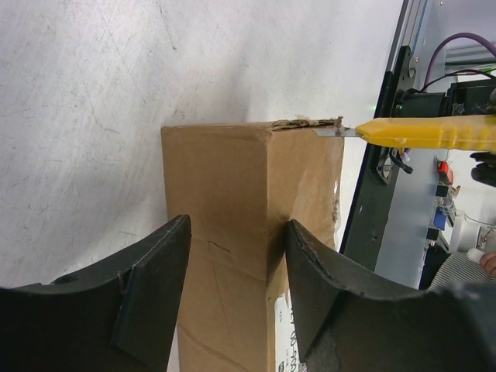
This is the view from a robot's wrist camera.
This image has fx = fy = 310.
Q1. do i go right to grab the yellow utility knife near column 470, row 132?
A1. yep

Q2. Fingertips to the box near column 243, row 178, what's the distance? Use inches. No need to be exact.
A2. around 1 inch

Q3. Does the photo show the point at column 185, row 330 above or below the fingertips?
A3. below

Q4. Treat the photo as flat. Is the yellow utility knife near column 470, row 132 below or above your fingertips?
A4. above

